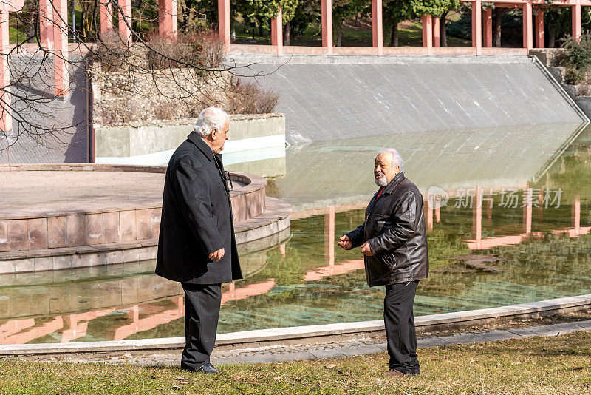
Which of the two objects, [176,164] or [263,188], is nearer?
[176,164]

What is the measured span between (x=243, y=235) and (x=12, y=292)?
3.64 m

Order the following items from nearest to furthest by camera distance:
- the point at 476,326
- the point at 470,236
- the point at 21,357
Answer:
the point at 21,357
the point at 476,326
the point at 470,236

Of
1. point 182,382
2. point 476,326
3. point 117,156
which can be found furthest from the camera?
point 117,156

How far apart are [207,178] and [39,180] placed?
36.8 feet

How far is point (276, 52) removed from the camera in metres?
40.7

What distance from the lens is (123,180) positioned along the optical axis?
15133 mm

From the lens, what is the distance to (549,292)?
8.73 meters

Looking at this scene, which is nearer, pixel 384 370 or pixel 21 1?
pixel 384 370

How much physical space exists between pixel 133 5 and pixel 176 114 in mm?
14604

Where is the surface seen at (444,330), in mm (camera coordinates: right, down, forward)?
(1291, 1150, 7070)

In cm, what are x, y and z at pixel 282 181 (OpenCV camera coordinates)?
(-31, -38, 1950)

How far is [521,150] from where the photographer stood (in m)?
27.4

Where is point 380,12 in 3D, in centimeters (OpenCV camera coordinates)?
(500, -1079, 4775)

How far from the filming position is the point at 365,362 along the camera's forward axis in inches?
227

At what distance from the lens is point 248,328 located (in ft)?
24.1

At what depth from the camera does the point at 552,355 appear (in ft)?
19.3

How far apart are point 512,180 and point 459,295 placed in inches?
450

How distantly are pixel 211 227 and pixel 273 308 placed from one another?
3.27 metres

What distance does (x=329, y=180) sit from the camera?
63.6ft

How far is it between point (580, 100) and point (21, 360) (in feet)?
144

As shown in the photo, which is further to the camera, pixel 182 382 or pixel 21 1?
pixel 21 1

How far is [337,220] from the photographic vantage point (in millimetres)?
13805
